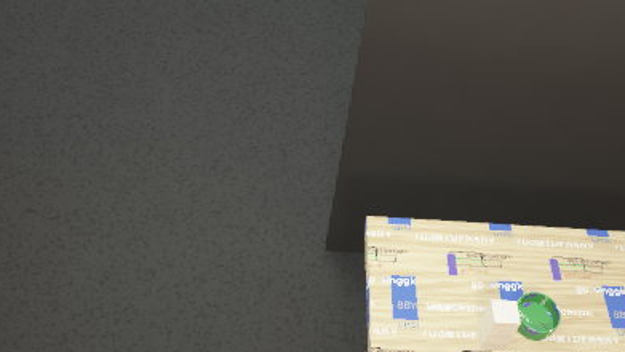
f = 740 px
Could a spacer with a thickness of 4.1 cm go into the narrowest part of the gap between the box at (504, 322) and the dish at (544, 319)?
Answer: no
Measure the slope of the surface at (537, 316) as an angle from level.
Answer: 1°
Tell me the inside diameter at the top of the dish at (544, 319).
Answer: 6.0 cm
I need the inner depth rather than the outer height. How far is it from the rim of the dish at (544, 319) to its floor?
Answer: 2.2 cm
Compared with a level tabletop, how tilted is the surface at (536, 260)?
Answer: 0°
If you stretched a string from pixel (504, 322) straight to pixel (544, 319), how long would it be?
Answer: 12.3 cm
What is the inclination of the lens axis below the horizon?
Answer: 51°
